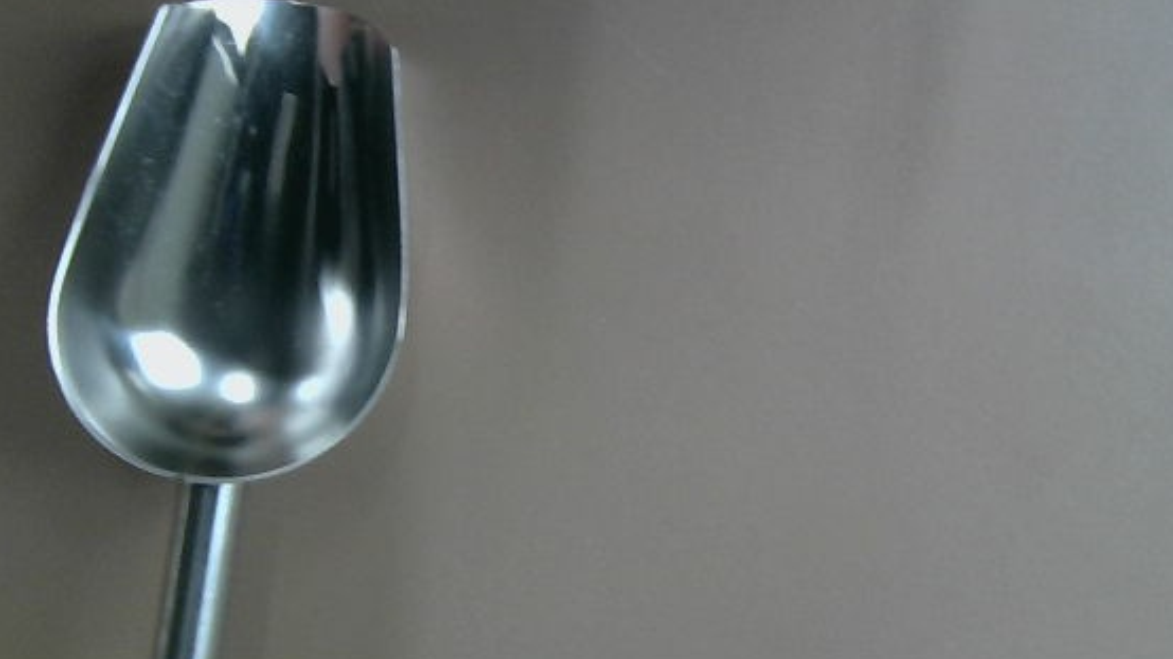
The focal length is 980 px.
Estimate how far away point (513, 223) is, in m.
0.323
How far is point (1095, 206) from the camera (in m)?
0.339
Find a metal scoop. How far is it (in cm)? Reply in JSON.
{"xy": [229, 295], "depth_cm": 29.9}
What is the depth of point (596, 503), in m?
0.337
